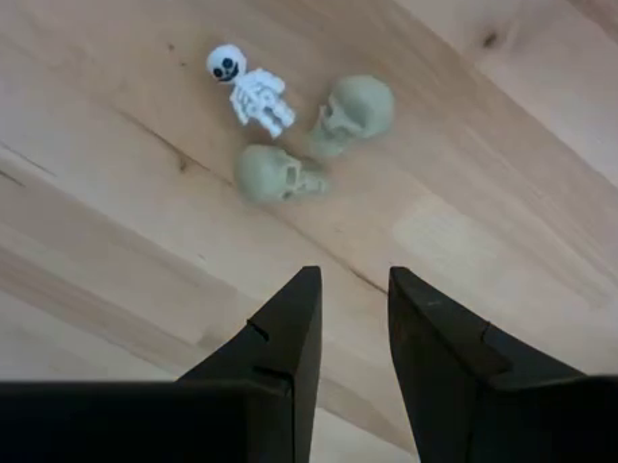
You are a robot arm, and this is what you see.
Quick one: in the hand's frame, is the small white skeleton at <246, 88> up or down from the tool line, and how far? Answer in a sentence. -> The TCP, moving up or down in the gripper frame to center on the small white skeleton at <246, 88>, needs to go 1.8 inches up.
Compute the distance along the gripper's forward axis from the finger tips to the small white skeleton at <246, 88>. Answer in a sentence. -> Counting only the direction the gripper points, the small white skeleton at <246, 88> is ahead of the jaw tips by 2.2 inches.
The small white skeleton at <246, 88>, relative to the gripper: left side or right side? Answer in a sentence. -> The lateral correction needed for the small white skeleton at <246, 88> is to the left.
